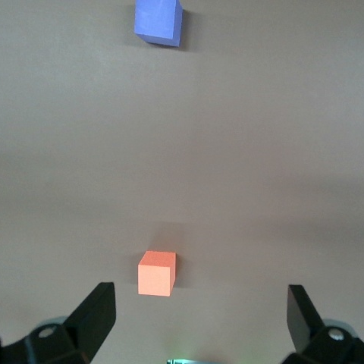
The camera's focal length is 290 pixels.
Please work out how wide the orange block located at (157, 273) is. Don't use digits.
seven centimetres
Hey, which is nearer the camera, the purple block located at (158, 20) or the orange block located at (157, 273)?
the purple block
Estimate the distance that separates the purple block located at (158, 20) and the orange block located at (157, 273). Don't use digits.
forty-three centimetres
